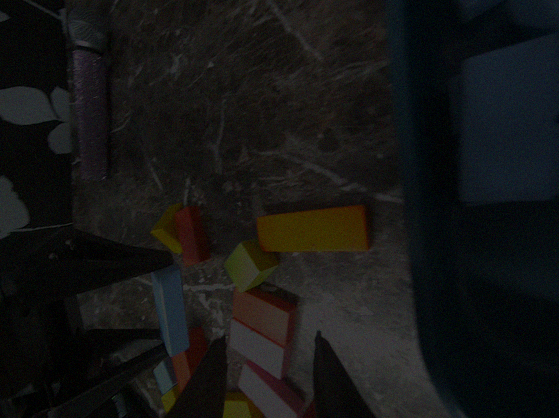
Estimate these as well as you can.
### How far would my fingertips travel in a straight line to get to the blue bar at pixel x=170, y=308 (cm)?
9.3 centimeters

